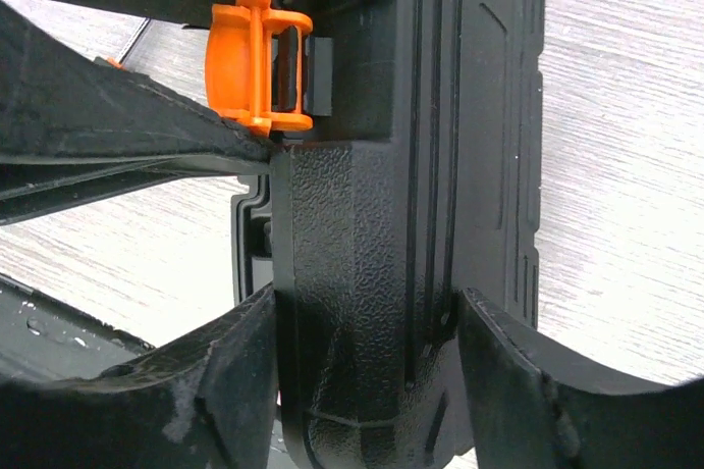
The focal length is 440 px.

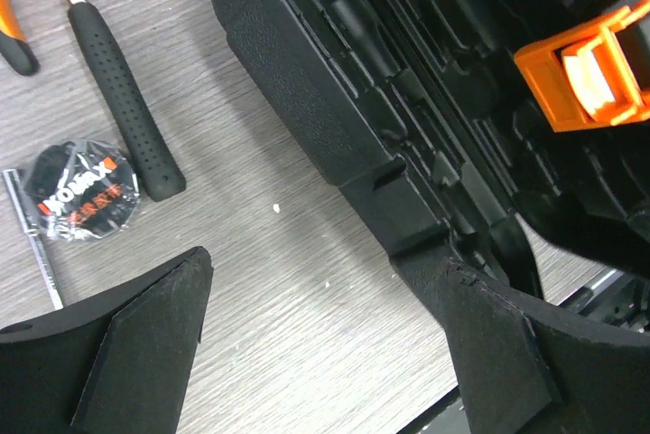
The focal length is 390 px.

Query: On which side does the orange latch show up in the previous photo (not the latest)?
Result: left
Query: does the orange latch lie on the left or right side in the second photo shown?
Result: right
